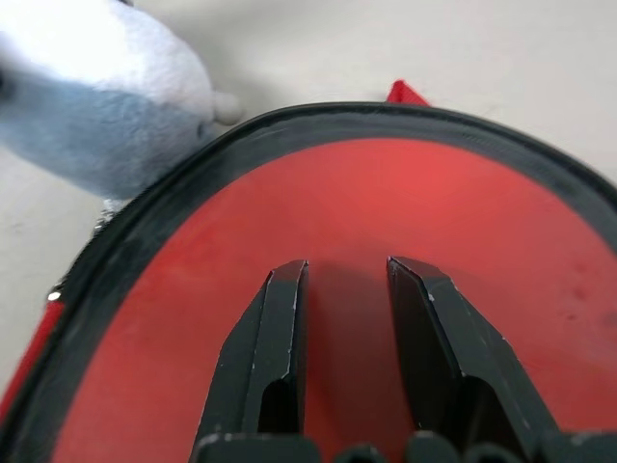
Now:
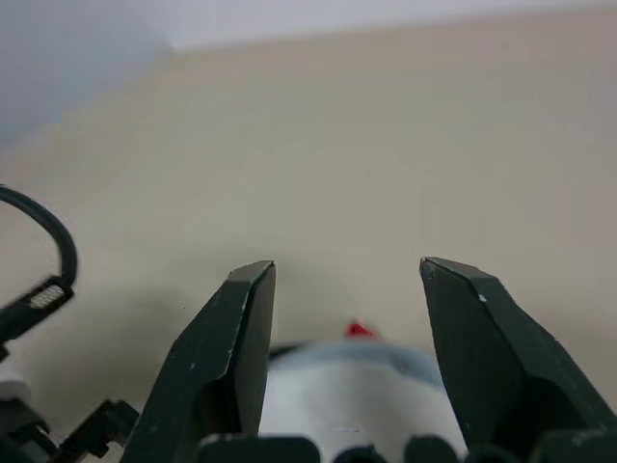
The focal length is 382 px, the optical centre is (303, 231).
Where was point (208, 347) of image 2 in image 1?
on the gripper
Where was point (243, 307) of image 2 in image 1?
on the gripper
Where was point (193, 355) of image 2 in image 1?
on the gripper
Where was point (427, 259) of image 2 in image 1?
on the gripper
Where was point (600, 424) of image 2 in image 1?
on the gripper
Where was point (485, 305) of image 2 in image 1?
on the gripper
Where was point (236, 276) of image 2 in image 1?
on the gripper
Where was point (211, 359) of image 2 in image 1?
on the gripper
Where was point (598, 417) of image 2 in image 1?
on the gripper
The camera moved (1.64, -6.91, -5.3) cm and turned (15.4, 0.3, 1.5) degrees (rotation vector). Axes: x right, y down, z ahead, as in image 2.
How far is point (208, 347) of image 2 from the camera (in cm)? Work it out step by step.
Match in image 1: it moves with the camera, so can't triangulate
Depth: about 6.5 cm
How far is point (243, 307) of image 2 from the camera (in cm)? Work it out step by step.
Match in image 1: it moves with the camera, so can't triangulate
Depth: about 7.2 cm
